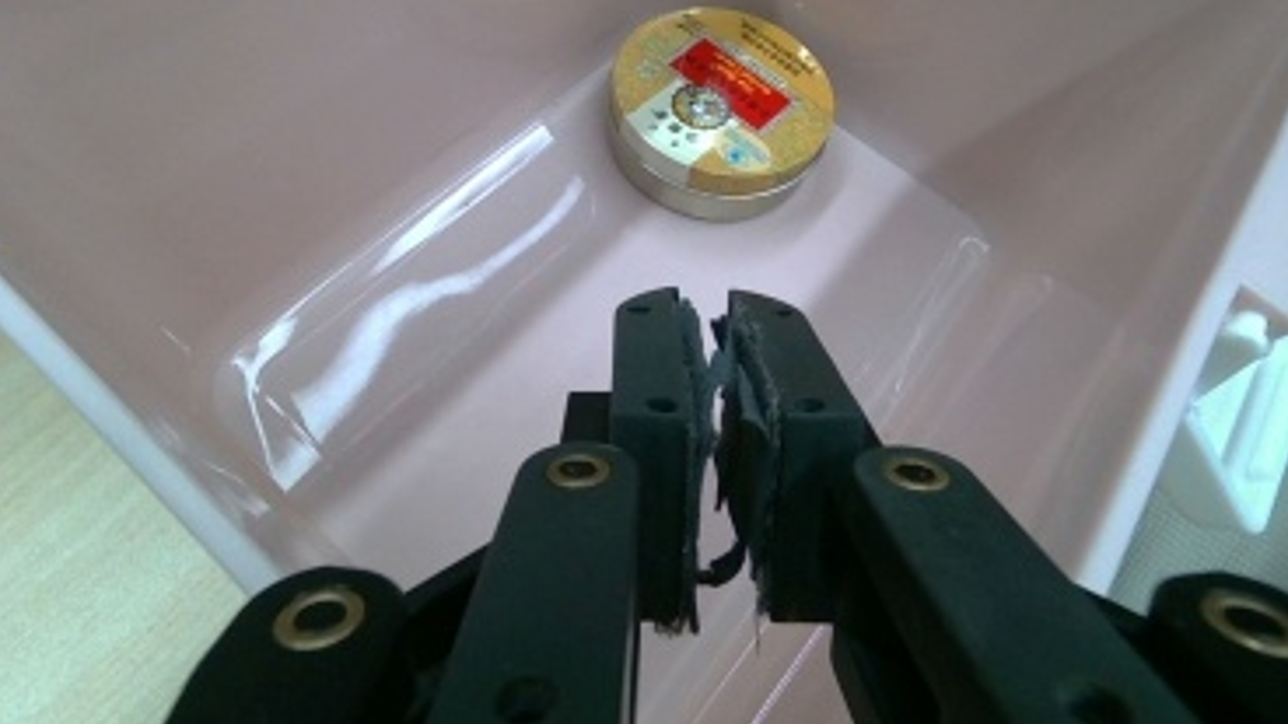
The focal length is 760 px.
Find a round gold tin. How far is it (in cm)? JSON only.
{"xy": [719, 85], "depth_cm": 23.3}
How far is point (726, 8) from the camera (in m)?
0.249
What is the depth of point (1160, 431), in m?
0.107
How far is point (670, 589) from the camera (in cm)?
8.1
